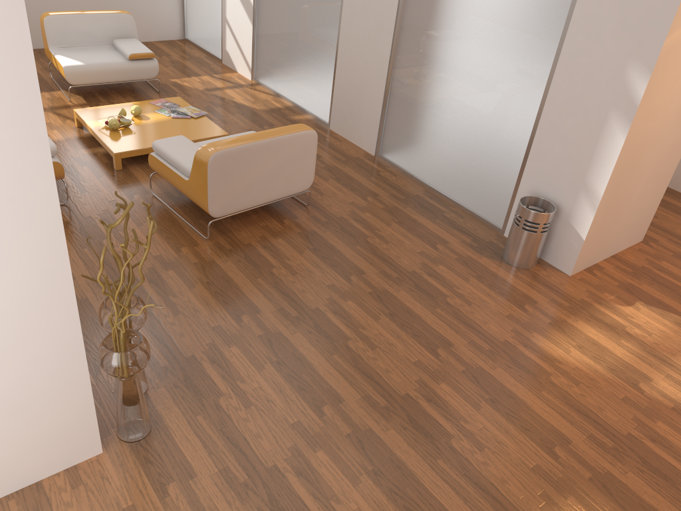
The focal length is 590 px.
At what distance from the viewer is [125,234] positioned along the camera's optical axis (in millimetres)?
2338

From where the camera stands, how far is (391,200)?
188 inches

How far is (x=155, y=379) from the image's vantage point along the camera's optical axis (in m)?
2.93

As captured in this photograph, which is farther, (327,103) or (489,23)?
(327,103)

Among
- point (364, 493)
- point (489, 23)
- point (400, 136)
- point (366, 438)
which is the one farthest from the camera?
point (400, 136)

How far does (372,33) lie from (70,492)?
4.15 meters

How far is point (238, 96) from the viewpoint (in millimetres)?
6406

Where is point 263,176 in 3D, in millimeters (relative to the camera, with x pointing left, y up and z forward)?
(529, 538, 4024)

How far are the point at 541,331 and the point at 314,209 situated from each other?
188 cm

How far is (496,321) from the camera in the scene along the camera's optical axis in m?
3.62

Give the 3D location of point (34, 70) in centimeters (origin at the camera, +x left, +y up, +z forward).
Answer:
(85, 51, 164)

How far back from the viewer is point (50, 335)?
6.86 ft

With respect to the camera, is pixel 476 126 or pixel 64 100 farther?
pixel 64 100

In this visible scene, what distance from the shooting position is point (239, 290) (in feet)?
11.8

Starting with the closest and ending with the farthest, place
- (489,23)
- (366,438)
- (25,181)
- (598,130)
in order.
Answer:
(25,181)
(366,438)
(598,130)
(489,23)

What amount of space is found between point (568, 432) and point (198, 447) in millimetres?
1795

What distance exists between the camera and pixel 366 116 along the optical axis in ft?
17.8

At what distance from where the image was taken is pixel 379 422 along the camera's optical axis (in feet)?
9.37

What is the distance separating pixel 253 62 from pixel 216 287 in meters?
3.99

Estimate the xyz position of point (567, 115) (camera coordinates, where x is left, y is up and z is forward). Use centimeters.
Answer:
(-147, 91, 383)

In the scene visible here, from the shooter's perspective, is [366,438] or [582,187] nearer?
[366,438]

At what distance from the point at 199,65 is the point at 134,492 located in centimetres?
581

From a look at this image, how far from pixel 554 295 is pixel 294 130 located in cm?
208
